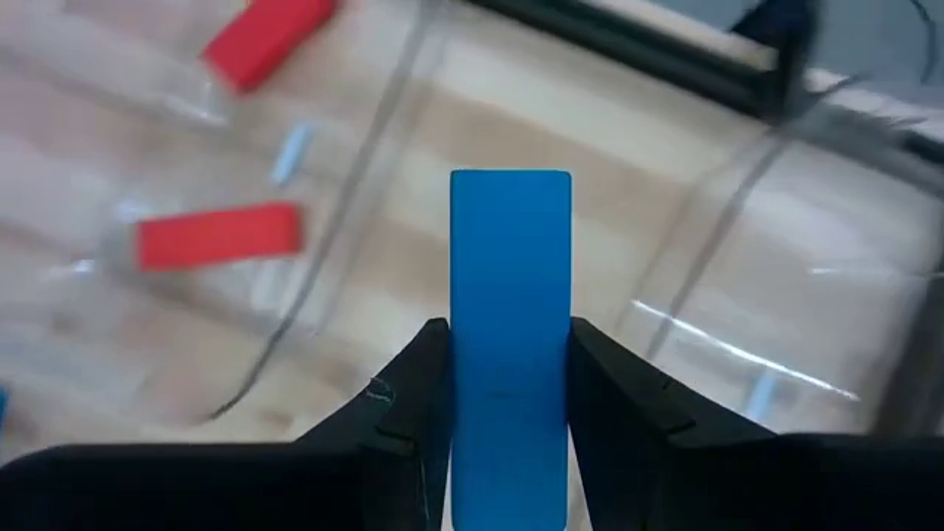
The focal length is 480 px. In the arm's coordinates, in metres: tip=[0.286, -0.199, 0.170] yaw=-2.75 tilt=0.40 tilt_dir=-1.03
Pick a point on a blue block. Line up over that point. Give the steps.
Blue block: pixel (511, 295)
Going straight down, the gripper lands at: (515, 342)
Error right in the picture: about -0.002 m
Error up in the picture: about 0.011 m
Picture right, in the arm's axes = (cos(yaw), sin(yaw)) = (cos(-2.75), sin(-2.75)) = (-0.924, -0.382)
Picture up, in the arm's axes = (-sin(yaw), cos(yaw)) = (0.382, -0.924)
Move = error right * picture right + error up * picture up = -0.002 * (-0.924, -0.382) + 0.011 * (0.382, -0.924) = (0.006, -0.009) m
New position = tip + move = (0.286, -0.199) + (0.006, -0.009) = (0.292, -0.208) m
Length of the move = sqrt(0.006^2 + (-0.009)^2) = 0.011 m
Already lined up (within 0.02 m)? 0.011 < 0.02, so yes
